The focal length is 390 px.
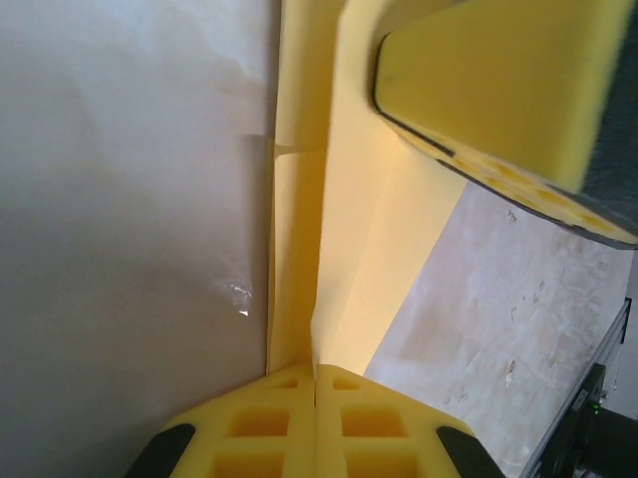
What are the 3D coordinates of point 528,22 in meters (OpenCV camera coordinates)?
(0.033, -0.033, 0.058)

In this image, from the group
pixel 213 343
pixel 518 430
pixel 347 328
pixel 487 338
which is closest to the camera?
pixel 213 343

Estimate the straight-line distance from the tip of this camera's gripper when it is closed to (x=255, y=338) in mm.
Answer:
22

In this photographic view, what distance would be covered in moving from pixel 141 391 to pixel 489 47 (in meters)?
0.081

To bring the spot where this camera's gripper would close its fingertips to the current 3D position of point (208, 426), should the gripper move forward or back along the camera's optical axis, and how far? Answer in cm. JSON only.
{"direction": "back", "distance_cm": 3.0}

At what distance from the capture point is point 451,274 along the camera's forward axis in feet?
0.468

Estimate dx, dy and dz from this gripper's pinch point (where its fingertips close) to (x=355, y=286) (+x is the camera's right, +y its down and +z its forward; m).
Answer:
(0.010, -0.023, 0.006)

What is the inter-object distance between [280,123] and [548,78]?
0.147 ft

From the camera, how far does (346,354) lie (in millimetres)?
104

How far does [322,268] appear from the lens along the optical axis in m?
0.088

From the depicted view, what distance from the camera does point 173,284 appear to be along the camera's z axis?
68 mm

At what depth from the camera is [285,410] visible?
70 millimetres

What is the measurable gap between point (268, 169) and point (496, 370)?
17.8cm

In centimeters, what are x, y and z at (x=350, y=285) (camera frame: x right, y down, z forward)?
(0.9, 1.1, 9.8)

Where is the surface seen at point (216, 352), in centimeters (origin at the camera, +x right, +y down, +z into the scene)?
(-1.9, 2.1, 7.6)

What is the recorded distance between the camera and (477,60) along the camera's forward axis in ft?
0.208

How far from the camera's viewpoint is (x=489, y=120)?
0.063 m

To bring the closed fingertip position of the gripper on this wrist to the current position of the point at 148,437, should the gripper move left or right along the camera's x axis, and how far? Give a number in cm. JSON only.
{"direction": "left", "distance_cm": 3.0}

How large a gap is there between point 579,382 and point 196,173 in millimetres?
463

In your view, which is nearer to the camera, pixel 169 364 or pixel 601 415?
pixel 169 364

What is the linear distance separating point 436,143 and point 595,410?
1.436ft

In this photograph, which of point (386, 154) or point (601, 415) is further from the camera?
point (601, 415)

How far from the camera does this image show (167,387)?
70 mm

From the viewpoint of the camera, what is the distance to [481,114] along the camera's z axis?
0.064m

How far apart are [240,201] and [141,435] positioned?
45 millimetres

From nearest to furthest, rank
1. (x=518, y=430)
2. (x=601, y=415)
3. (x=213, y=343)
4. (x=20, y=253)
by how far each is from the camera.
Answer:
(x=20, y=253) → (x=213, y=343) → (x=518, y=430) → (x=601, y=415)
